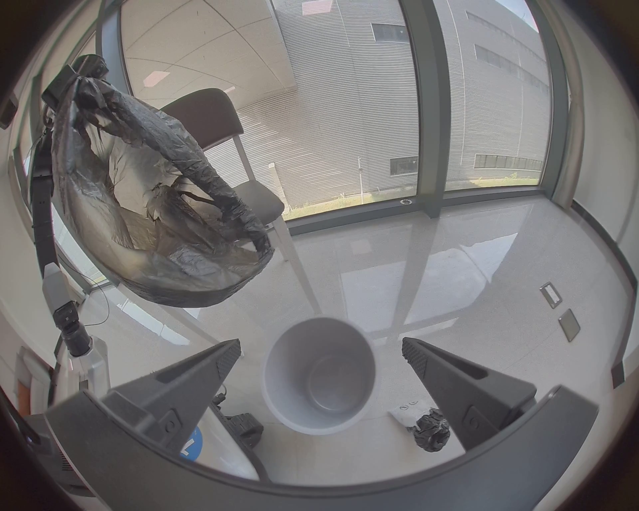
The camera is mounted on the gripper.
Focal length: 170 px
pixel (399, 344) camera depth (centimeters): 47.7
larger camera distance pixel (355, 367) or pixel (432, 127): pixel (432, 127)
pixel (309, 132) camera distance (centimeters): 72.3
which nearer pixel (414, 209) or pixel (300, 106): pixel (300, 106)
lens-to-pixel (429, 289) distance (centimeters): 58.2
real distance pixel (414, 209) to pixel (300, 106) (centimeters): 82.2
